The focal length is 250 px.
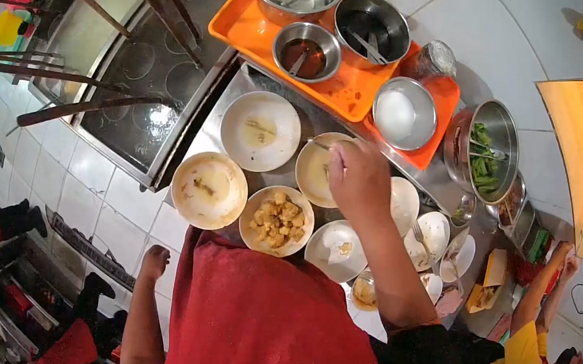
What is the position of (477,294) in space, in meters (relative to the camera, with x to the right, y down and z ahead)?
(0.774, 0.456, 0.712)

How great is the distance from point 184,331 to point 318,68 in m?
0.460

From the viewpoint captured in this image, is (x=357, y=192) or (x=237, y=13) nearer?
(x=357, y=192)

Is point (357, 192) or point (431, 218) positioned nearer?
point (357, 192)

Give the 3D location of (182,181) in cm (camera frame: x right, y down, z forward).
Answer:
(-22.5, -0.2, 47.2)

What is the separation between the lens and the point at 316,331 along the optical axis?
249 millimetres

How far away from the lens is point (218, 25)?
0.380 m

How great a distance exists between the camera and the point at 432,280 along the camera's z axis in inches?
24.57

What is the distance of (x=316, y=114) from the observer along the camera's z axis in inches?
20.64

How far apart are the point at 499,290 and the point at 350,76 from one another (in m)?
1.098

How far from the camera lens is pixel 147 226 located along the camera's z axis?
131.5 cm

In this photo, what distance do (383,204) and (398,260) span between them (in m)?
0.089

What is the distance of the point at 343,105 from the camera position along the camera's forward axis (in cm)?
42.6

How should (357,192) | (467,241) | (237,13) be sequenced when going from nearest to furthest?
(357,192) < (237,13) < (467,241)

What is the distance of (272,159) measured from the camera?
0.491 metres

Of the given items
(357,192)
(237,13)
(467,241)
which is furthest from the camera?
(467,241)

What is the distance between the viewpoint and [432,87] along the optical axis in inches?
17.53

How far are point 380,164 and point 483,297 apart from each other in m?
0.952

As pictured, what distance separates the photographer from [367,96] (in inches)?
17.07

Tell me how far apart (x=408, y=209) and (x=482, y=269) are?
55.2 centimetres

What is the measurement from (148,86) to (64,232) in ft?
5.404

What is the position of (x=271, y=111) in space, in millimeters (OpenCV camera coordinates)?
(-40, -148, 495)
